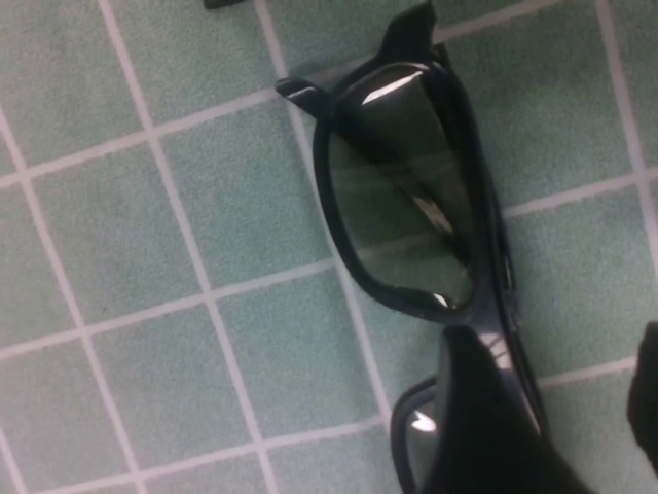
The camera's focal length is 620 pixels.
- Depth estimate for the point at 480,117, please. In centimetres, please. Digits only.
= 17.0
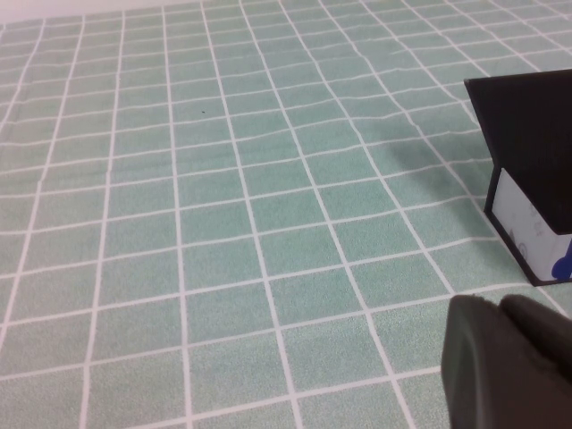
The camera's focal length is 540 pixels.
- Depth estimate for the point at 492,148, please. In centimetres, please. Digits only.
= 33.0
